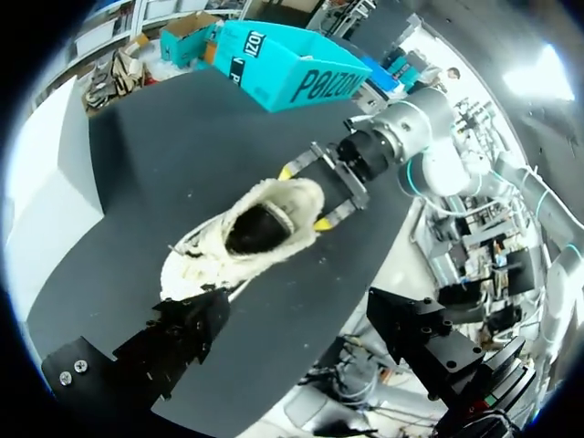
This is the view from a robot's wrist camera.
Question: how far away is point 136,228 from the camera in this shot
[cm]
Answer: 20.1 centimeters

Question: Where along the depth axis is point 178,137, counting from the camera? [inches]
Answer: 10.7 inches

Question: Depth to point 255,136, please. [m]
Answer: 0.353 meters

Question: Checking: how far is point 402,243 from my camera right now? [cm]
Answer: 168.4 centimeters

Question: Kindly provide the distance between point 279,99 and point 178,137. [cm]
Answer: 23.3 centimeters

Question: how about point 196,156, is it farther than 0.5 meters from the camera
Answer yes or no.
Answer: No

